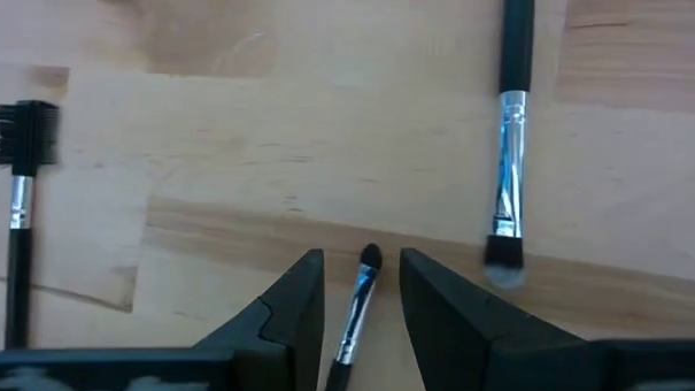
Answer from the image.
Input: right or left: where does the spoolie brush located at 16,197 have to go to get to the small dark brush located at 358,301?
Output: right
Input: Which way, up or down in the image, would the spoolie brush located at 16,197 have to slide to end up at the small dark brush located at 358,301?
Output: down
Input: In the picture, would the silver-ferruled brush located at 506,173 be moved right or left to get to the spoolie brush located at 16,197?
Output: left
